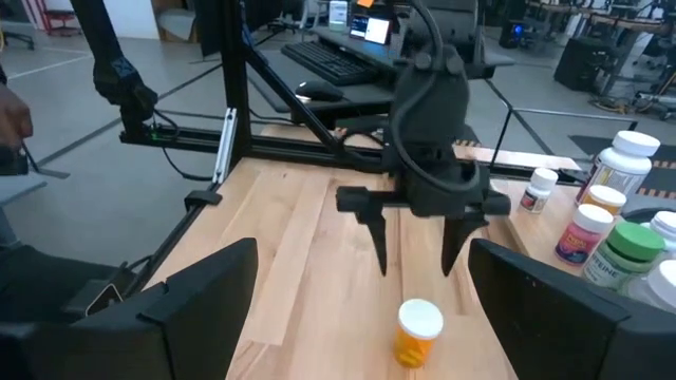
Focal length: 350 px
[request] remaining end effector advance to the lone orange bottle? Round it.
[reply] about 17 cm
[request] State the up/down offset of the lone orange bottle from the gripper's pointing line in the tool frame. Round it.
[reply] down 19 cm
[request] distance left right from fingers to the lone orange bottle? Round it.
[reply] right 7 cm
